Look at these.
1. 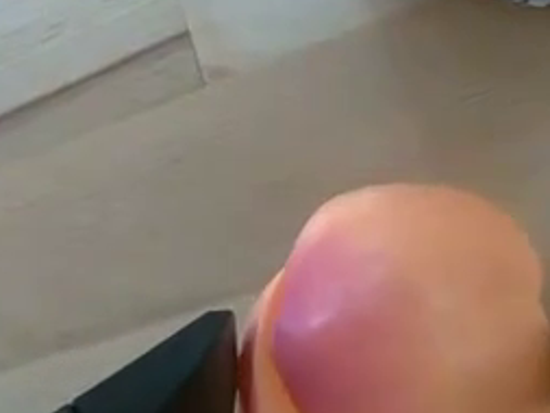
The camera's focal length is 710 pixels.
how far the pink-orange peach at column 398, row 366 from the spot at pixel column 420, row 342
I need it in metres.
roughly 0.005 m
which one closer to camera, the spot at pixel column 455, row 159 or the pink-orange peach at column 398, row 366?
the pink-orange peach at column 398, row 366
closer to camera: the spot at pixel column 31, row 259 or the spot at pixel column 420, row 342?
the spot at pixel column 420, row 342
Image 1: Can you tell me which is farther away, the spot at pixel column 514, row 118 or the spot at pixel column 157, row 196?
the spot at pixel column 157, row 196
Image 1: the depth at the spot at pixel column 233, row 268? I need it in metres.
roughly 0.150 m
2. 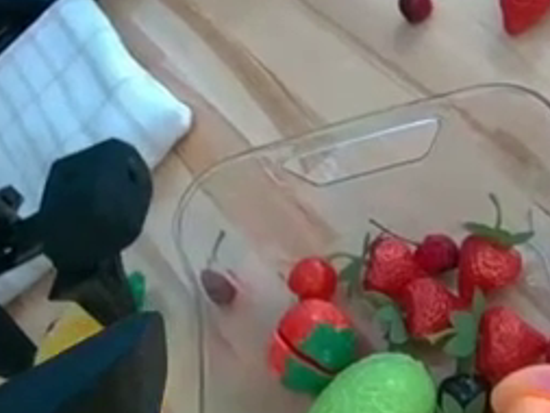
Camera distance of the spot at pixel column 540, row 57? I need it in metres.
roughly 0.411 m
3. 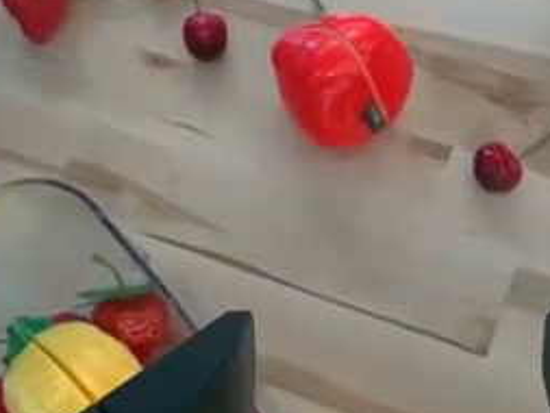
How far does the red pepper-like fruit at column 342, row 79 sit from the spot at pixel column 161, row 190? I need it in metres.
roughly 0.108 m
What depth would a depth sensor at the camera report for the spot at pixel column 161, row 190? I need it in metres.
roughly 0.349 m
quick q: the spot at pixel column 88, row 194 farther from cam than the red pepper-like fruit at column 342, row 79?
yep
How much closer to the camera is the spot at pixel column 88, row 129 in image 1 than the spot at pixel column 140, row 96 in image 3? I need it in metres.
0.203 m
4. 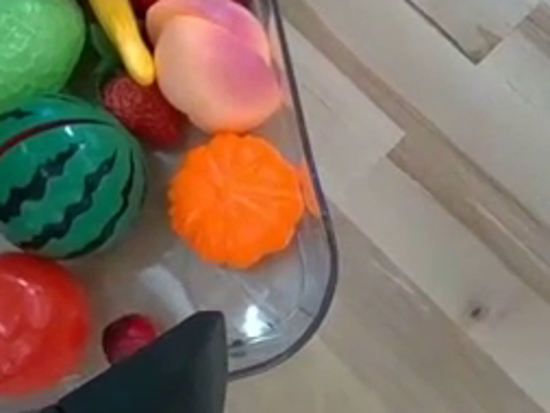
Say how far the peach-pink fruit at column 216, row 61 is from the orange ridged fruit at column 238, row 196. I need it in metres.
roughly 0.052 m
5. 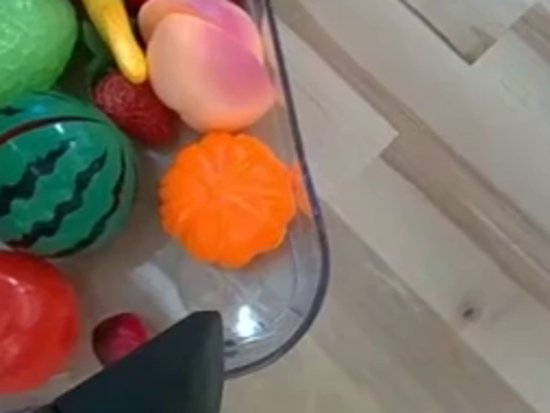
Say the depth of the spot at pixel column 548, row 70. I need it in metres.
roughly 0.301 m
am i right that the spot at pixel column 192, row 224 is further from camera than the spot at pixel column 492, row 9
nope
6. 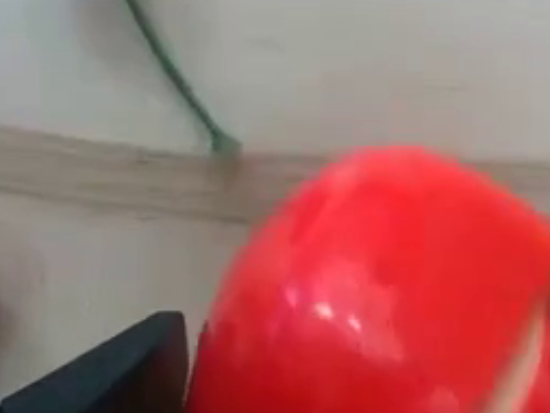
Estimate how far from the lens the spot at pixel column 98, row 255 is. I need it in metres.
roughly 0.133 m
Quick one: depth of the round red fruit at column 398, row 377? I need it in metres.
roughly 0.079 m
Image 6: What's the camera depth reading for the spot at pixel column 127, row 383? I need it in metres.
roughly 0.083 m
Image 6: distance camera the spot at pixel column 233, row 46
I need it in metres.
roughly 0.128 m
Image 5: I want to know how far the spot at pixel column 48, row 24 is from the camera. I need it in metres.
roughly 0.286 m
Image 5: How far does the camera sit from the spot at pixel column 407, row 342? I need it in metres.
roughly 0.287 m
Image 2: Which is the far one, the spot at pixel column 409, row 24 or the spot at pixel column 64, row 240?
the spot at pixel column 409, row 24
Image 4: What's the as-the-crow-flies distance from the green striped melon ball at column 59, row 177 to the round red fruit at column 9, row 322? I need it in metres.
roughly 0.056 m
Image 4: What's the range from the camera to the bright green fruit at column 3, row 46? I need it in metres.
roughly 0.281 m
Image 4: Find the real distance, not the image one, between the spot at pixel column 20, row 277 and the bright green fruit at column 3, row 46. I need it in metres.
roughly 0.088 m
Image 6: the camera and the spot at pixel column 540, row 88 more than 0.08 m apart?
yep
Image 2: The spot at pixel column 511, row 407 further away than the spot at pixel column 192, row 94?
nope
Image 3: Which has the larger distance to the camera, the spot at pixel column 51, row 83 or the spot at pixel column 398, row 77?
the spot at pixel column 51, row 83
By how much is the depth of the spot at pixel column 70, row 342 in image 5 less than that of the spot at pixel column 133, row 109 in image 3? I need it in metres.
0.091 m
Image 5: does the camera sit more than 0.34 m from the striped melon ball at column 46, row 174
nope
